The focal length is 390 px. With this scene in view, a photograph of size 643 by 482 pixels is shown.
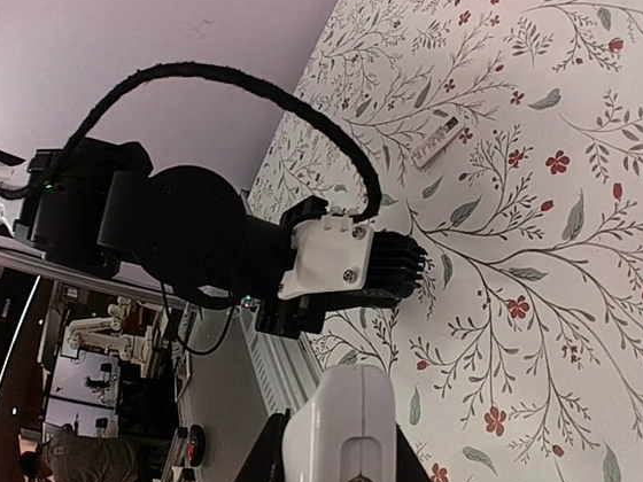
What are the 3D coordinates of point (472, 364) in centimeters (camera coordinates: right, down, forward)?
(10.1, 8.4, 24.2)

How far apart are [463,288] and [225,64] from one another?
0.619 m

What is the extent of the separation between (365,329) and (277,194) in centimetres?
33.4

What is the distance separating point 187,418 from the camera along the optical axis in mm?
806

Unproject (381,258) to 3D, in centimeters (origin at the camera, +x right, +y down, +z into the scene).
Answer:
(3.2, 1.0, 20.8)

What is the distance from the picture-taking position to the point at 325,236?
0.767ft

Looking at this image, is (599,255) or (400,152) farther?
(400,152)

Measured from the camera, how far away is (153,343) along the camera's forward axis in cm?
133.6

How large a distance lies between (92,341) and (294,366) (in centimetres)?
119.1

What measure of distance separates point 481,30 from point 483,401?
0.305 meters

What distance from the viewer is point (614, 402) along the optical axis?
5.97 inches

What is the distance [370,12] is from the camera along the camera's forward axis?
1.645 feet

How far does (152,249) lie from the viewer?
0.550 ft

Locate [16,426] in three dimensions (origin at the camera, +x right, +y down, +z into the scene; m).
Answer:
(-3.369, 2.078, 3.090)

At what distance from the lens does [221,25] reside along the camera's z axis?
636 mm

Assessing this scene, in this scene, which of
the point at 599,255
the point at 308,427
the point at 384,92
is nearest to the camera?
the point at 308,427

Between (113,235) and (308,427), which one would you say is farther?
(113,235)

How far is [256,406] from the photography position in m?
0.507

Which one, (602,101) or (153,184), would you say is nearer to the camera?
(153,184)

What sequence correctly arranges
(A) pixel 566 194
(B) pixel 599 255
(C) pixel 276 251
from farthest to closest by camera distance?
(C) pixel 276 251 > (A) pixel 566 194 > (B) pixel 599 255

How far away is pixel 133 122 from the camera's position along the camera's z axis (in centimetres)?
67.5

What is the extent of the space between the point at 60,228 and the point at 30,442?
399.0cm

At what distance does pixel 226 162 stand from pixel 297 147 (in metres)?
0.233
